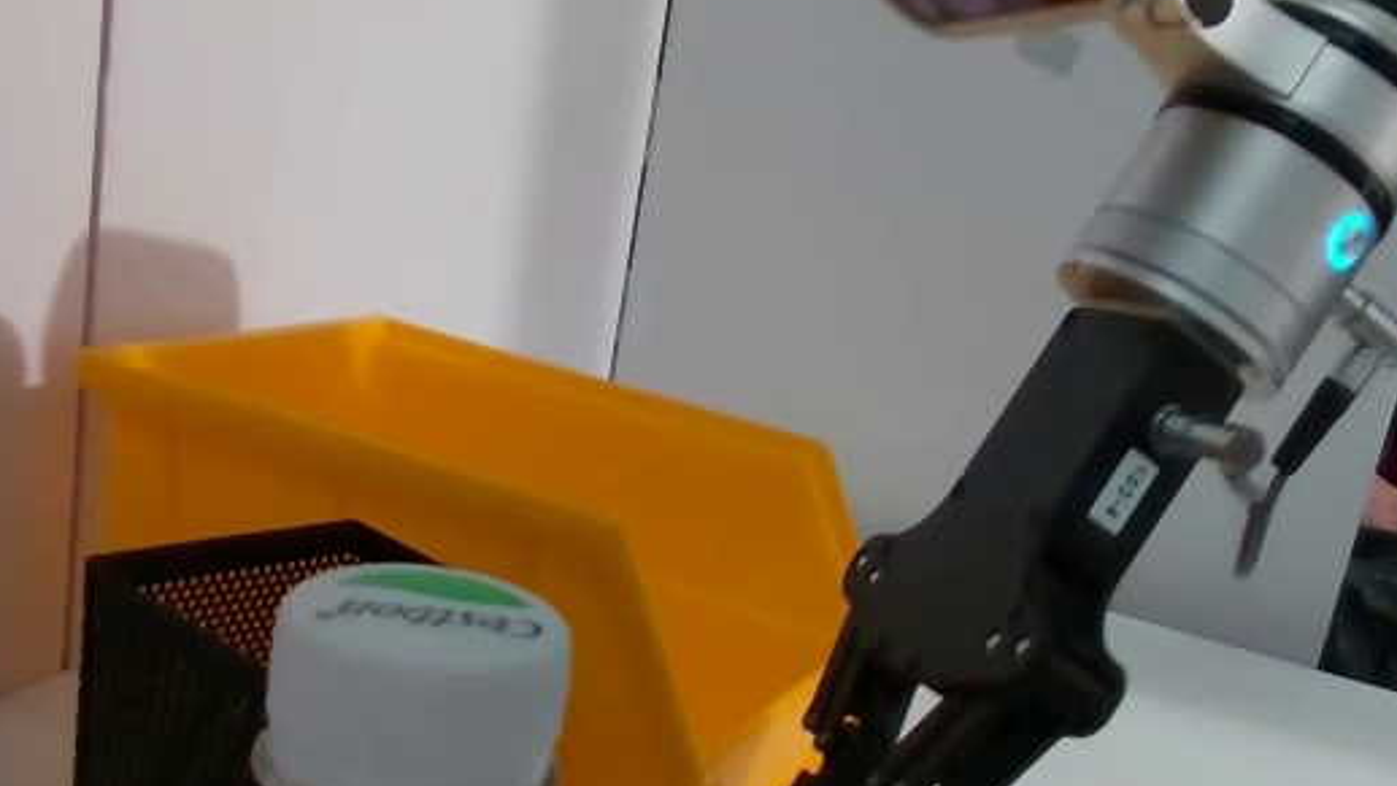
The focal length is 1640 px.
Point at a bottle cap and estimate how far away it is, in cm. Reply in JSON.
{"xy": [417, 673], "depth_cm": 16.5}
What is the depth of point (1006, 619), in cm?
34.8
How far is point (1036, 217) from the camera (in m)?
0.814
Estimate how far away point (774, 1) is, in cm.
82.6
